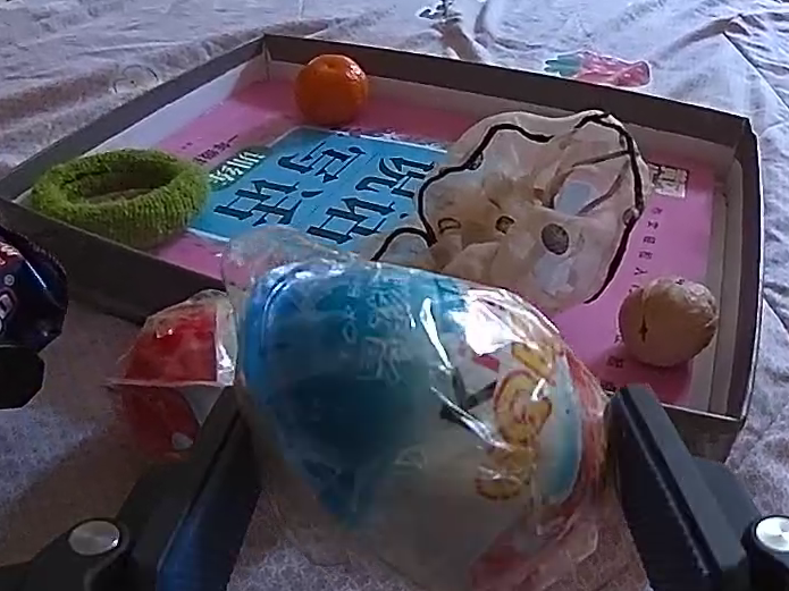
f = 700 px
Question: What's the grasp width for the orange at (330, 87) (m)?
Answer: 0.04

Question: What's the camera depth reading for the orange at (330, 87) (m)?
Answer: 0.37

